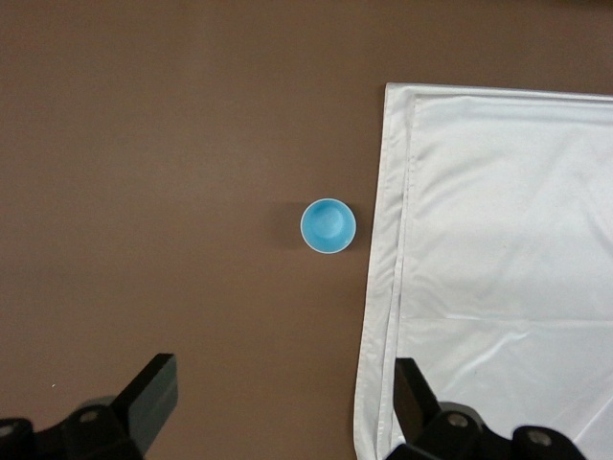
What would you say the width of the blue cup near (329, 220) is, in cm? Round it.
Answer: About 8 cm, judging by the image.
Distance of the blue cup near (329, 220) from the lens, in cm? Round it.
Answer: Roughly 60 cm from the viewpoint.
